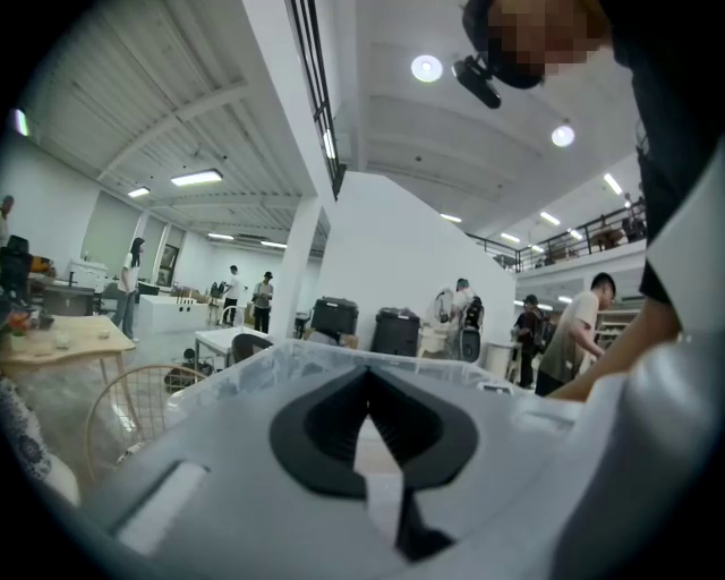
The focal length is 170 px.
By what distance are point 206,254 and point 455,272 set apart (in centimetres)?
744.9

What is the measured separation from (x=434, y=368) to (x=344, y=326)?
5.435 ft

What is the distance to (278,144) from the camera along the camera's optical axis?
1266 mm

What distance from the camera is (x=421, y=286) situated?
116.49 inches

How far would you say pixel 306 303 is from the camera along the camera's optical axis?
15.764 feet

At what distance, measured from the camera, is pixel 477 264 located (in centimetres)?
311.7

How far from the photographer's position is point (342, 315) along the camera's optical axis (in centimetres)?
208.8

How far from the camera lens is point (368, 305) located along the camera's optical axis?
2.847 m

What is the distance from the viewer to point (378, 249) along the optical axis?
2999 mm

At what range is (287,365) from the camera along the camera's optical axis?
45.0 centimetres

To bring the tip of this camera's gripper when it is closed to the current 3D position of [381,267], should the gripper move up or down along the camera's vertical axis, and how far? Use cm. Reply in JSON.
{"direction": "up", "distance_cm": 33.2}

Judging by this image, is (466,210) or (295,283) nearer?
(295,283)

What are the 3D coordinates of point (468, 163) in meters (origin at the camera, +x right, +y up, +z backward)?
(3.499, 4.024, -4.474)

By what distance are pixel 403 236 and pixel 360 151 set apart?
3.417 meters

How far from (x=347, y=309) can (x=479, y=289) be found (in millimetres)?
2717

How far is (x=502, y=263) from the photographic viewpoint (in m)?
5.119

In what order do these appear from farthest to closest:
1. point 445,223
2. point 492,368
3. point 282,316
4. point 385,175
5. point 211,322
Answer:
point 385,175 → point 211,322 → point 445,223 → point 492,368 → point 282,316

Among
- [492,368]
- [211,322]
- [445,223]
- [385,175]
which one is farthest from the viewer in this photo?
[385,175]

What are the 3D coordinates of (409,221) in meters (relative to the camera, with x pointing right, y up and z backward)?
(0.882, 1.204, -3.119)

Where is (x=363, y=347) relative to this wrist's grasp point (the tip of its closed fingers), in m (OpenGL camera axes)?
(-0.019, -1.004, -2.621)

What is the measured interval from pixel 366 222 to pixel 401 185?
4.704 meters

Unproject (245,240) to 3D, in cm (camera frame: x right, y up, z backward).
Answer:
(-366.9, 133.6, -458.7)

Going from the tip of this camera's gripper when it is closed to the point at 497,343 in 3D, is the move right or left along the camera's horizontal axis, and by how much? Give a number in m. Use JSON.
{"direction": "right", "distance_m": 2.448}

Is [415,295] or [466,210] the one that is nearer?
[415,295]

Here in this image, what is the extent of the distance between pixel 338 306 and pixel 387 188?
8.656 ft

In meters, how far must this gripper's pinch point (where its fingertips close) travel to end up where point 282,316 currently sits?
2.080

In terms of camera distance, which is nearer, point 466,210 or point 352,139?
point 352,139
